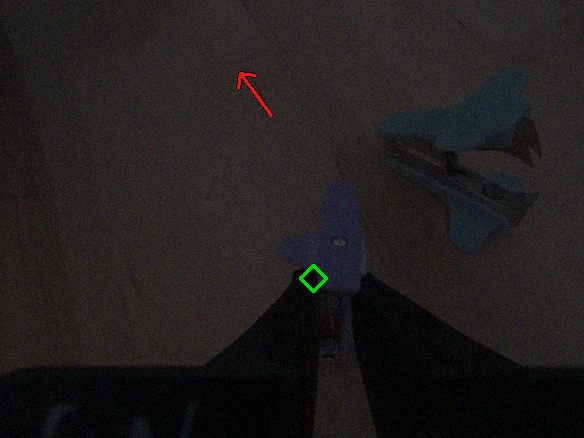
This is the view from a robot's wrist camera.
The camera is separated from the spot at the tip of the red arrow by 18.2 cm.
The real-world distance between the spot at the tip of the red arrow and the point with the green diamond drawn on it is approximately 12.1 cm.
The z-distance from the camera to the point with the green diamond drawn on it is 9.8 cm.
